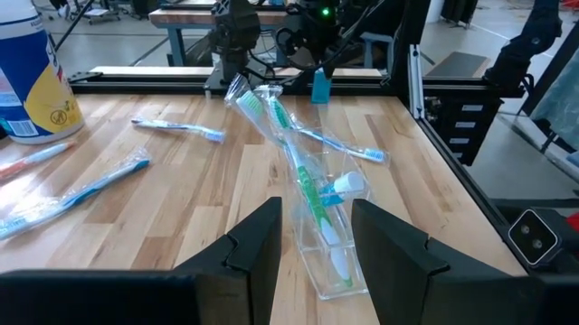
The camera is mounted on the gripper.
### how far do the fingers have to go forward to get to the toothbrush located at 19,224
It's 7.3 inches.

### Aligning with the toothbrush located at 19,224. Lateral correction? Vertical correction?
12.4 inches to the left and 4.6 inches down to line up with the toothbrush located at 19,224.

